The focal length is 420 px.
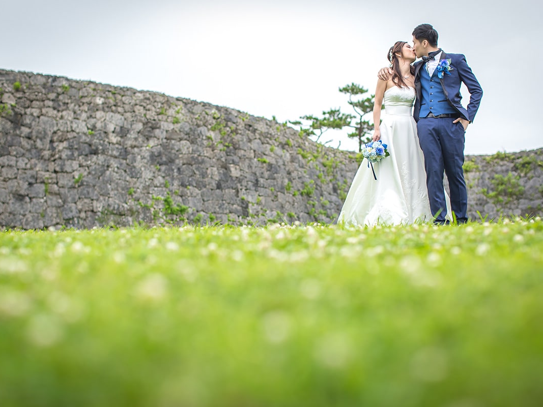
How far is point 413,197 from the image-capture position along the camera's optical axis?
7001 millimetres

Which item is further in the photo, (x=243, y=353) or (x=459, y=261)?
(x=459, y=261)

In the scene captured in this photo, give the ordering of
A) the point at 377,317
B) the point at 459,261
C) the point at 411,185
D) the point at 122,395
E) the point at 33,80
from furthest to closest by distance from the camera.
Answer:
the point at 33,80 → the point at 411,185 → the point at 459,261 → the point at 377,317 → the point at 122,395

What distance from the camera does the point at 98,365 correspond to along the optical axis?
3.58 feet

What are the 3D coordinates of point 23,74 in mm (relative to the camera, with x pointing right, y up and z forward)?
(-6550, 3415, 11042)

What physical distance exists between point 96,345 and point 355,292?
1.03 metres

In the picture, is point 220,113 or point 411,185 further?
point 220,113

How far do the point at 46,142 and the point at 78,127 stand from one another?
0.89 meters

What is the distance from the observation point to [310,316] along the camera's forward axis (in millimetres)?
1410

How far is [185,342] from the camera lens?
1213 millimetres

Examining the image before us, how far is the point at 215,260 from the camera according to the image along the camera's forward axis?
2.51 metres

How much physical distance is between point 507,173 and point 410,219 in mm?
14507

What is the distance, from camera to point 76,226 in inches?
419

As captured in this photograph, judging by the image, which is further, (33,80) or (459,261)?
(33,80)

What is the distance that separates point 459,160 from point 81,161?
9.21m

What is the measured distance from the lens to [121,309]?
145 cm

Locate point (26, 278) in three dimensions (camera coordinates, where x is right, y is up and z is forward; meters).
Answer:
(-1.12, -0.34, 1.92)

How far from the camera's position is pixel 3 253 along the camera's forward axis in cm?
290

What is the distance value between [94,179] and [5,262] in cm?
967

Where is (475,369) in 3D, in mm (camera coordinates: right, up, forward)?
(541, -442, 1127)

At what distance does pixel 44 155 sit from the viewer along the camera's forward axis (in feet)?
35.6

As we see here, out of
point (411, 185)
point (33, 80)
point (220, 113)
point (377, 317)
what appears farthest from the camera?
point (220, 113)

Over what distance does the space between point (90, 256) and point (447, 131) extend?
5.67 meters
